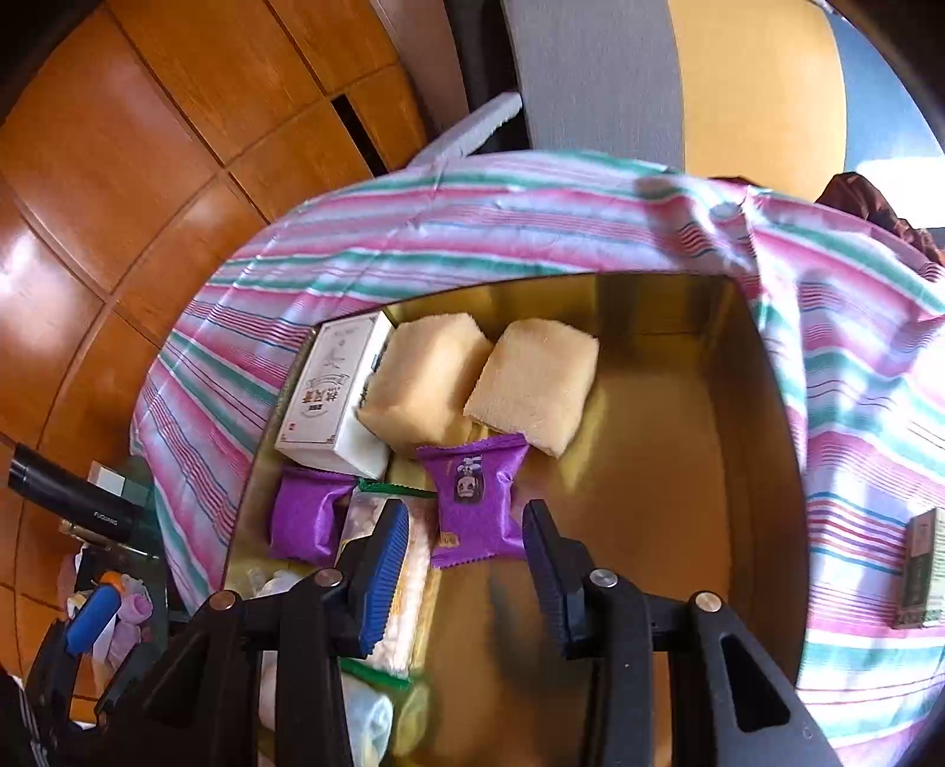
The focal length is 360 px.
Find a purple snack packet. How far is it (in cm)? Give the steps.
Position in the image: (473, 475)
Edges: (471, 443), (484, 558)
Span in pixels = sqrt((484 - 471)^2 + (558 - 443)^2) = 116 px
Real span: about 5.5 cm
Distance from the camera = focal length * real span / span in pixels = 360 * 5.5 / 116 = 17.1 cm
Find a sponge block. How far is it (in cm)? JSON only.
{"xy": [533, 387], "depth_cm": 17.4}
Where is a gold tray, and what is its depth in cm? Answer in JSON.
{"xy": [677, 480], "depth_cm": 16.0}
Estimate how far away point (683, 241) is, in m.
0.22
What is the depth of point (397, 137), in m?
0.90
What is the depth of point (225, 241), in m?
0.65
